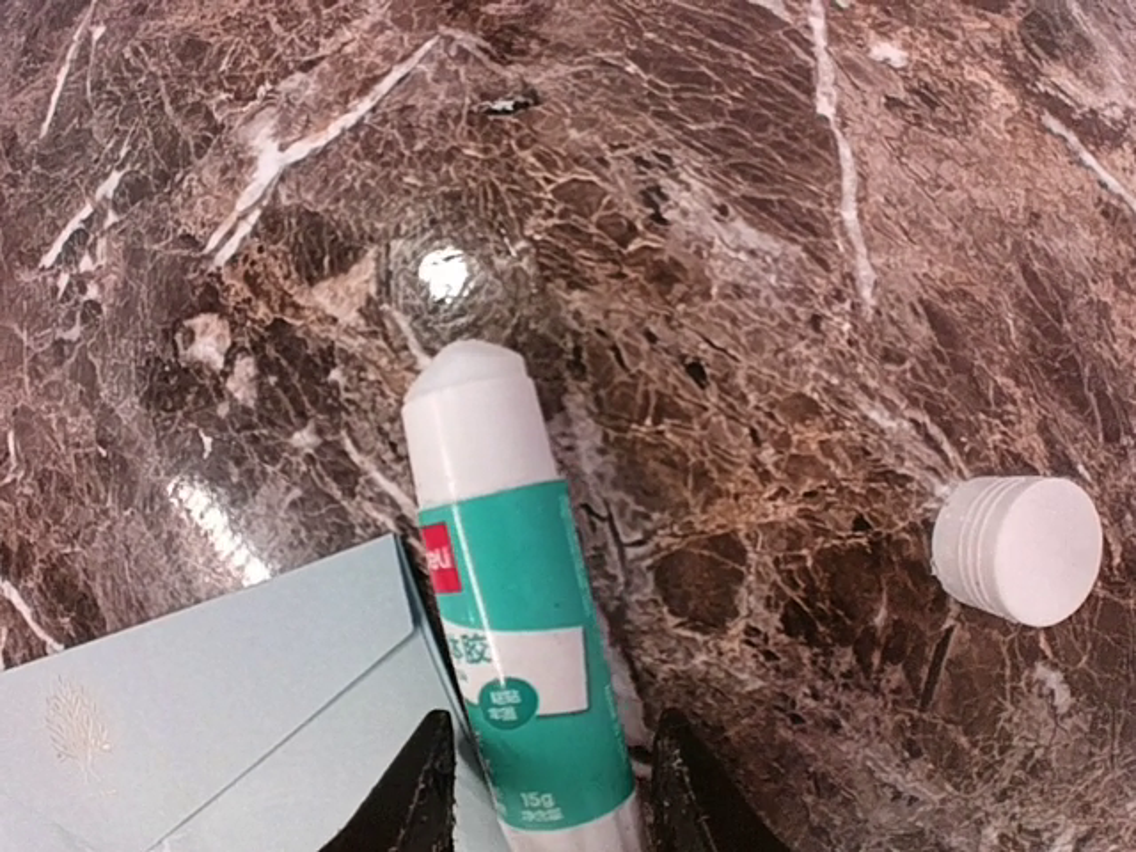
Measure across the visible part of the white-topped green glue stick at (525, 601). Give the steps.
Actual size ≈ 2.1 cm
Edges: (443, 621), (588, 587)
Size in the image = √((588 − 443)² + (621 − 587)²) = 149 px
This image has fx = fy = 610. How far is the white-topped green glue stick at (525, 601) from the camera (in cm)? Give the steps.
Depth = focal length × actual size ÷ size in the image = 610 × 2.1 ÷ 149 = 8.6 cm
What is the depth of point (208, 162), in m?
0.121
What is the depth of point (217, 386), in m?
0.115
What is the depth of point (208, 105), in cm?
12.4
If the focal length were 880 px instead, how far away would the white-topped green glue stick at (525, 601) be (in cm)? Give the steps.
Depth = focal length × actual size ÷ size in the image = 880 × 2.1 ÷ 149 = 12.4 cm
